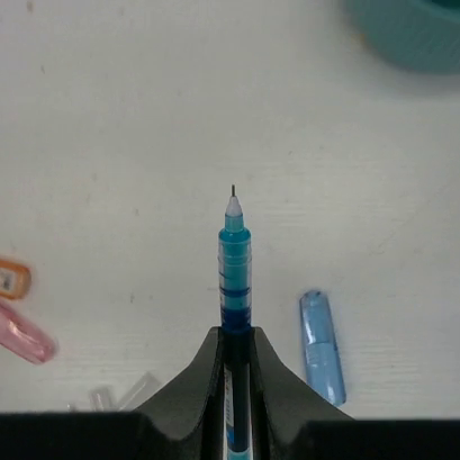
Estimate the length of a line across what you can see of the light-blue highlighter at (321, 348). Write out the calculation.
True span ≈ 2.3 cm
Edges: (304, 351), (336, 346)
Span in pixels = √((336 − 304)² + (351 − 346)²) = 32 px
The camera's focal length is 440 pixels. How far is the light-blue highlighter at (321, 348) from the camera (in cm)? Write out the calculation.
Distance = focal length × true span ÷ span in pixels = 440 × 2.3 ÷ 32 = 31.6 cm
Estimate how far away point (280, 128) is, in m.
0.32
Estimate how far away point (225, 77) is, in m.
0.32
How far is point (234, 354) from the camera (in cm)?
13.5
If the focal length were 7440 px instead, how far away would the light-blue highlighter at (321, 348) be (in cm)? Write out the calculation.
Distance = focal length × true span ÷ span in pixels = 7440 × 2.3 ÷ 32 = 534.8 cm
